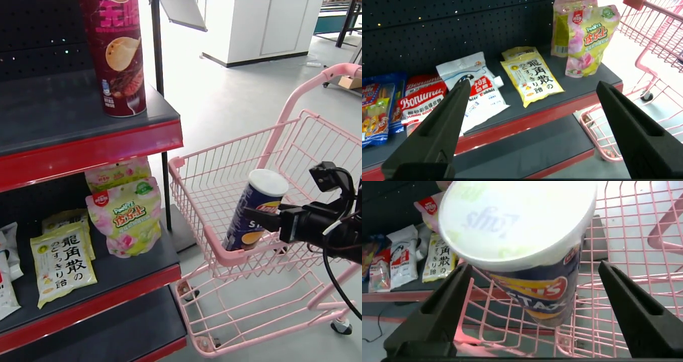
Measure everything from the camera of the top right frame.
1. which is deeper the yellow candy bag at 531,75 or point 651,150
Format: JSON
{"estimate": "yellow candy bag at 531,75"}
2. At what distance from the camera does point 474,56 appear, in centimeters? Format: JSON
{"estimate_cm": 49.6}
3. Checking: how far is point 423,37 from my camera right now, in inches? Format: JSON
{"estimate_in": 18.5}
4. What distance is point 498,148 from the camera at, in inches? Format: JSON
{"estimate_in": 30.2}
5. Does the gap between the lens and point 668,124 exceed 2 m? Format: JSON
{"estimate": false}
